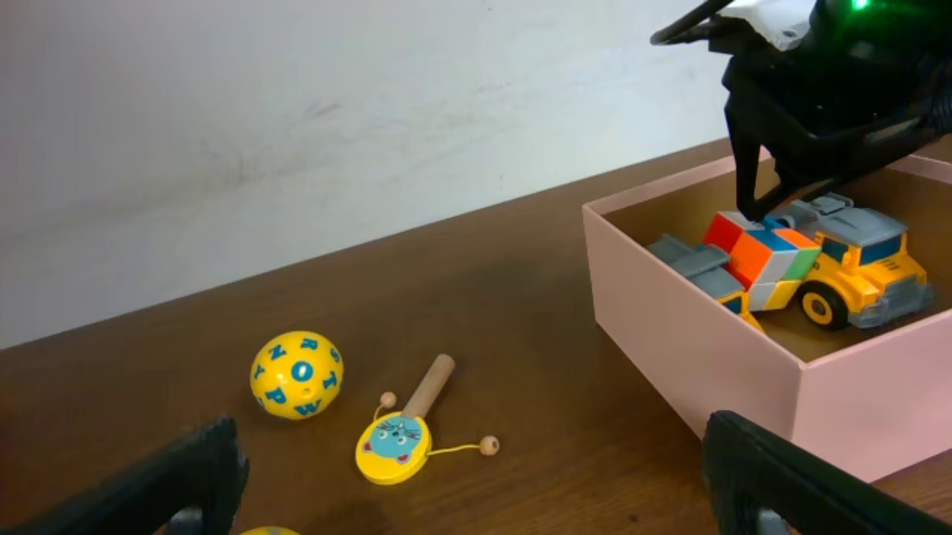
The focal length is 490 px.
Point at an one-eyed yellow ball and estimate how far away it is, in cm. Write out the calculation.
Pixel: (299, 363)
Endpoints: (264, 407), (329, 342)
Apparent size = √((329 - 264)² + (407 - 342)²) = 92 px
Actual size ≈ 6.1 cm
Depth = focal length · actual size / apparent size = 490 · 6.1 / 92 = 32.5 cm
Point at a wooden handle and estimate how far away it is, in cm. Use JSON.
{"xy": [432, 385], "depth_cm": 34.7}
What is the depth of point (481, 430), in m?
0.318
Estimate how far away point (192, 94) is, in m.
0.509
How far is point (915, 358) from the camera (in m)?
0.193
